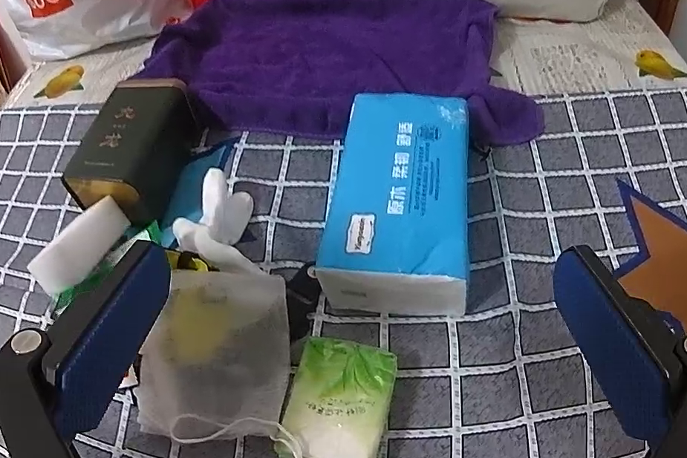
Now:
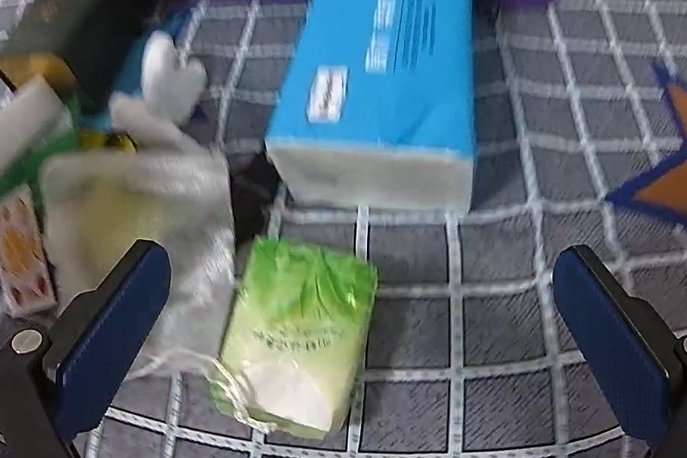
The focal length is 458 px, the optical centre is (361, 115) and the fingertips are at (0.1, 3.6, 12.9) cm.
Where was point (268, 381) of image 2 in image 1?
[318, 438]
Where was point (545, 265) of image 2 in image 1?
[522, 351]
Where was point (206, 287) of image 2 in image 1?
[270, 373]
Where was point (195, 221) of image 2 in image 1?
[260, 326]
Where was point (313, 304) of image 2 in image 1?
[351, 382]
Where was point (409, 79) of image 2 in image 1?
[420, 219]
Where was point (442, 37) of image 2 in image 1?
[444, 184]
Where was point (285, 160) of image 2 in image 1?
[326, 279]
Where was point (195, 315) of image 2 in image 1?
[261, 394]
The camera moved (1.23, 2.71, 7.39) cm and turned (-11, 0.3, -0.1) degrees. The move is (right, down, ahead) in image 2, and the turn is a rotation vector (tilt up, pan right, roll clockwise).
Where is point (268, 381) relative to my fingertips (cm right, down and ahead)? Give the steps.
In image 1: (318, 438)
Lens distortion: too large to triangulate
Depth by eye ≈ 15.3 cm
Right of the camera ≈ -3.6 cm
Down from the camera ≈ 10.3 cm
Offset = (right, down, depth) - fingertips = (-3.6, 10.3, 15.3) - (0.1, 3.6, 12.9) = (-3.7, 6.7, 2.4) cm
Between the fingers? no
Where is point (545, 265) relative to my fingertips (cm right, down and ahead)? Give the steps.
In image 1: (522, 351)
Lens distortion: too large to triangulate
Depth by eye ≈ 18.9 cm
Right of the camera ≈ 8.4 cm
Down from the camera ≈ 6.8 cm
Offset = (right, down, depth) - fingertips = (8.4, 6.8, 18.9) - (0.1, 3.6, 12.9) = (8.3, 3.2, 6.0) cm
Between the fingers? no
